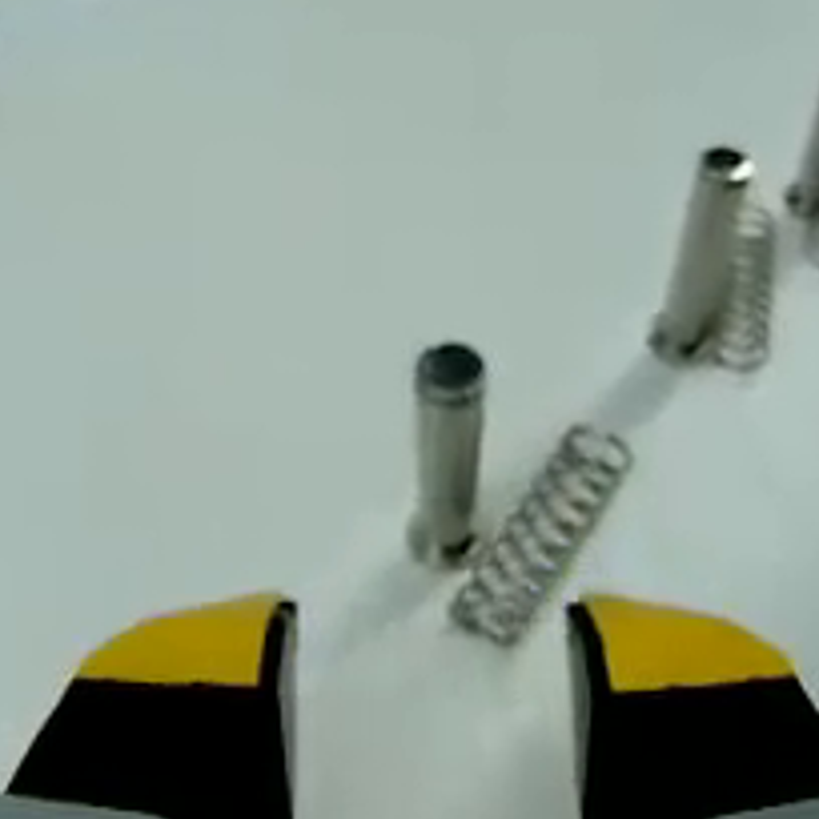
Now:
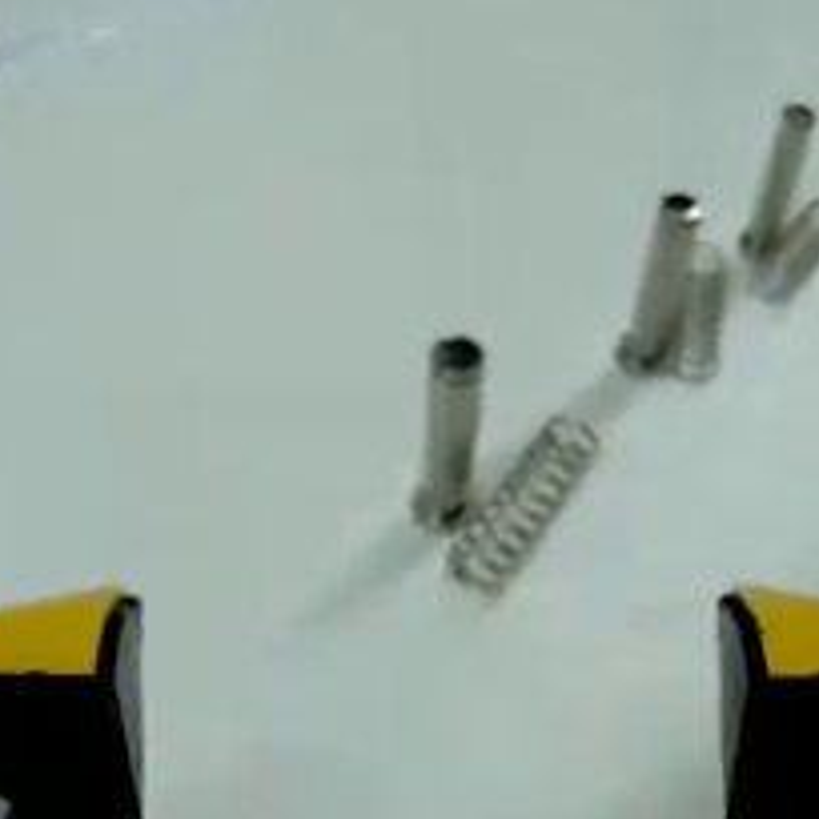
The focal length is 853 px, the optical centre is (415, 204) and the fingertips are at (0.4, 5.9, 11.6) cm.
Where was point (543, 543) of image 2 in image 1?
[568, 579]
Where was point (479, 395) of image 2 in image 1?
[480, 413]
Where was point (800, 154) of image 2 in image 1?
out of view
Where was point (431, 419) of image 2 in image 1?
[423, 443]
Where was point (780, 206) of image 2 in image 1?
out of view
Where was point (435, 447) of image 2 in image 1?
[432, 474]
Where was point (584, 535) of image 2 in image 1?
[616, 563]
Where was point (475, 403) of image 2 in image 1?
[476, 423]
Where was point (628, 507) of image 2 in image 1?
[666, 525]
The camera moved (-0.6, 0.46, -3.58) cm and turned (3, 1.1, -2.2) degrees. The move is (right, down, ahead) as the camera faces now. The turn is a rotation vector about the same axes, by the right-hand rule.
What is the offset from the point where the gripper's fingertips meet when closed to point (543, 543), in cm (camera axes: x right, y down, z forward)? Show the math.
In image 1: (568, 579)
Lens distortion: significant, but it mostly cancels in the depth
Without the rotation = (568, 579) rotated by (-3, -1.1, 2.2) degrees = (539, 638)
Disparity in y = 638 - 543 = 95 px
Pixels from centre = 638 - 204 = 434 px
Depth = (focal length * move down - pixels from centre * move ahead) / disparity = (853 * 0.46 - 434 * (-3.58)) / 95 = (392.38 - (-1553.72)) / 95 = 1946.1 / 95 = 20.5 cm
Right of the camera ~ 3.3 cm
Down from the camera ~ 8.7 cm
From the fingertips = (right, down, depth) - fingertips = (3.3, 8.7, 20.5) - (0.4, 5.9, 11.6) = (2.9, 2.8, 8.9) cm
If I closed now, would that point be between the fingertips? no
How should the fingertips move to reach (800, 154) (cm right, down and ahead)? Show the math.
In image 1: out of view, so can't triangulate
Depth by eye ~ 26.4 cm
Right of the camera ~ 12.9 cm
Down from the camera ~ -1.7 cm
From the fingertips = (right, down, depth) - fingertips = (12.9, -1.7, 26.4) - (0.4, 5.9, 11.6) = (12.5, -7.6, 14.8) cm
If I closed now, would that point be between the fingertips? no
